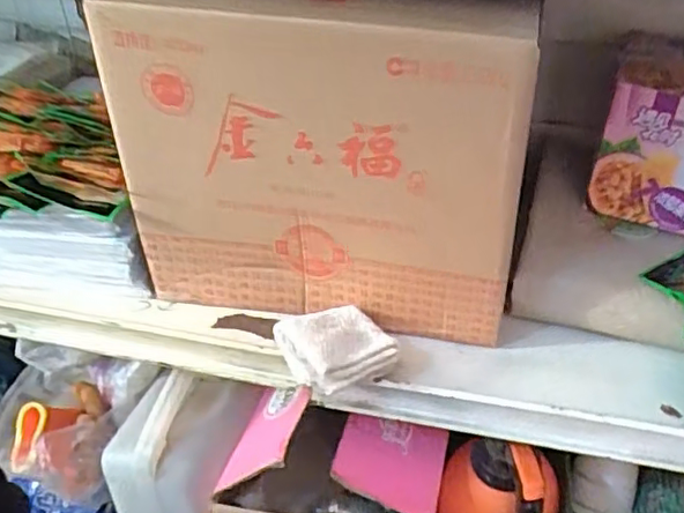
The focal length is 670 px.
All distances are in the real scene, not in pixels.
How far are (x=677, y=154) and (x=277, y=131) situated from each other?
35.5 cm

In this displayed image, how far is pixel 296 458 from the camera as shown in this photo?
726mm

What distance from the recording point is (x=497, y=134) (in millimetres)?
494

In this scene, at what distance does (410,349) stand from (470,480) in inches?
7.41

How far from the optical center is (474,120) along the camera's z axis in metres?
0.49

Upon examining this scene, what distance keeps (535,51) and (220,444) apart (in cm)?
49.0

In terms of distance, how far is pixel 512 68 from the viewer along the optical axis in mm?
453

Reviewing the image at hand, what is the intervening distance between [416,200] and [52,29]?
2.135ft

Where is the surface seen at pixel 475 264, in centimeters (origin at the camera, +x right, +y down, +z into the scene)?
(11.5, 0.6, 56.2)

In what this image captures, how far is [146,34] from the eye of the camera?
49.9 centimetres

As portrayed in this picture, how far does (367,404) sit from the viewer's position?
1.883ft

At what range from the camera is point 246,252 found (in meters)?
0.62

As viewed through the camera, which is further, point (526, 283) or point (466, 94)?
point (526, 283)

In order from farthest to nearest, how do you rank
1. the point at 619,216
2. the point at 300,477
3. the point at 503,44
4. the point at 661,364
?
1. the point at 300,477
2. the point at 619,216
3. the point at 661,364
4. the point at 503,44

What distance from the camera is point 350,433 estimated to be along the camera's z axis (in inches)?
24.96

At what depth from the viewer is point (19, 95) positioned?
0.70m

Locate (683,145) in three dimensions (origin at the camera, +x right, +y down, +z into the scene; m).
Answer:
(0.305, -0.100, 0.561)

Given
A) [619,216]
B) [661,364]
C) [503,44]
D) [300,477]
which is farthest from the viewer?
[300,477]

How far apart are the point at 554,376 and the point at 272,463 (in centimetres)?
26.1

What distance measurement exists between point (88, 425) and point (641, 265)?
60.7 cm

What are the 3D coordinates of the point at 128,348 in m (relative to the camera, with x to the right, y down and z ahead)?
(-0.193, 0.084, 0.646)

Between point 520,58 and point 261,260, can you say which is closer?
point 520,58

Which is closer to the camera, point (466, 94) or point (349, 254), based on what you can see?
point (466, 94)
